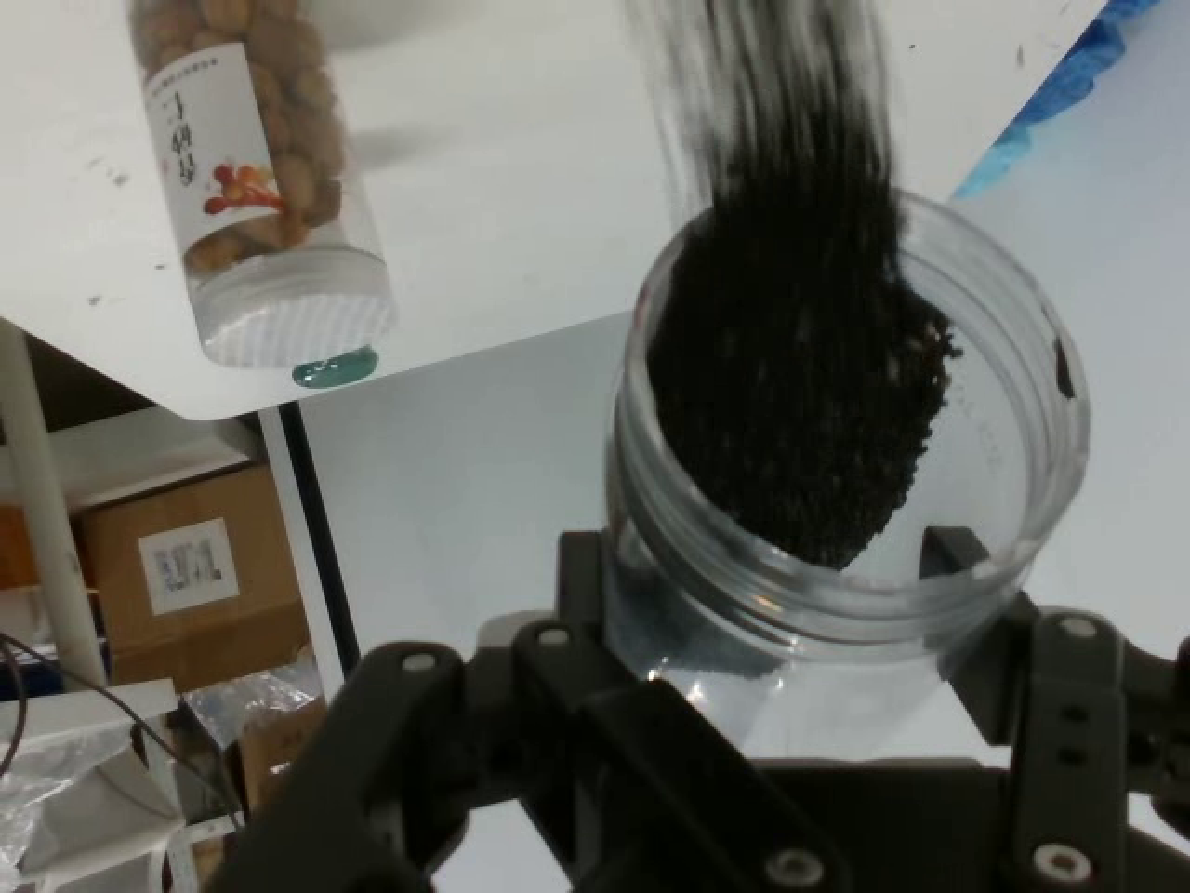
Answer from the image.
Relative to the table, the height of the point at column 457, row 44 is 0.000 meters.
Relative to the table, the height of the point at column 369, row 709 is 0.245 meters.
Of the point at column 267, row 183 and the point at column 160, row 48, the point at column 160, row 48 is lower.
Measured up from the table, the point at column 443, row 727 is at 0.249 meters.
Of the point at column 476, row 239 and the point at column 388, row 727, the point at column 388, row 727 is higher.
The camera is 0.245 meters above the table.
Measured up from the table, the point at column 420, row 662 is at 0.241 meters.
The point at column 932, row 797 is 0.269 meters above the table.
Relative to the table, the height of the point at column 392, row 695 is 0.244 meters.
